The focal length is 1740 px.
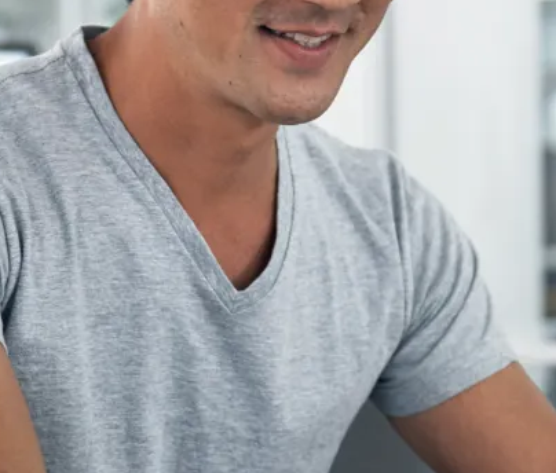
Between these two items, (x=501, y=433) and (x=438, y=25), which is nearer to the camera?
(x=501, y=433)

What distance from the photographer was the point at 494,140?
2408 mm

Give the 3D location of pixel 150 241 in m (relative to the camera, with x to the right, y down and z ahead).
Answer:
(-0.09, 0.00, 1.29)

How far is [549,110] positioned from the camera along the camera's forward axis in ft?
32.1

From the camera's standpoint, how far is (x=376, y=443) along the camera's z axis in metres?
1.45

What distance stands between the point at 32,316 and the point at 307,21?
29cm

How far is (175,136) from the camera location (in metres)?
1.33

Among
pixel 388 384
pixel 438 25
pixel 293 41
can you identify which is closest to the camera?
pixel 293 41

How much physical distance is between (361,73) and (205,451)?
1.05 metres

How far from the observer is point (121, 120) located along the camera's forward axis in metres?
1.34

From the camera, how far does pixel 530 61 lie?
245cm

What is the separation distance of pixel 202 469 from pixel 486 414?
237mm

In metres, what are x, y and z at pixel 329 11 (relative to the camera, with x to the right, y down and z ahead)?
(0.04, -0.16, 1.21)

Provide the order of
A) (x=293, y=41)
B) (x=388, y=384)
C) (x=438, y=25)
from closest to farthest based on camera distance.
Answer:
(x=293, y=41) < (x=388, y=384) < (x=438, y=25)

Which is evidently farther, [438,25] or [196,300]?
[438,25]

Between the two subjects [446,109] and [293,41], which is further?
[446,109]

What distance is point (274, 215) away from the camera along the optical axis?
4.52ft

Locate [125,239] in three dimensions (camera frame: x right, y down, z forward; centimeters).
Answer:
(-11, 0, 129)

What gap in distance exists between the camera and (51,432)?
1.26 meters

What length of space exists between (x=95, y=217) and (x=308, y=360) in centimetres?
20

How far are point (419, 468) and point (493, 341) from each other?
12 centimetres

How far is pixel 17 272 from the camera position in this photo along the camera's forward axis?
1.25 meters

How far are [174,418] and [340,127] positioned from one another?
41.6 inches
